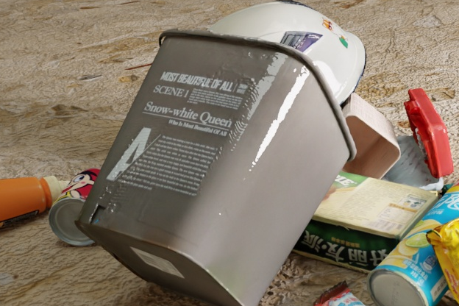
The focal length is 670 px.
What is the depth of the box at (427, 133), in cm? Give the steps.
Endpoints: (421, 88), (394, 182)
Physical size ≈ 13.5 cm
Size in the image = √((421 − 394)² + (182 − 88)²) = 98 px
Distance from the camera = focal length × physical size ÷ size in the image = 670 × 13.5 ÷ 98 = 92.3 cm
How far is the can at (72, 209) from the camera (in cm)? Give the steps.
Endpoints: (85, 169), (80, 246)
Physical size ≈ 9.5 cm
Size in the image = √((85 − 80)² + (246 − 169)²) = 77 px
Distance from the camera = focal length × physical size ÷ size in the image = 670 × 9.5 ÷ 77 = 82.7 cm
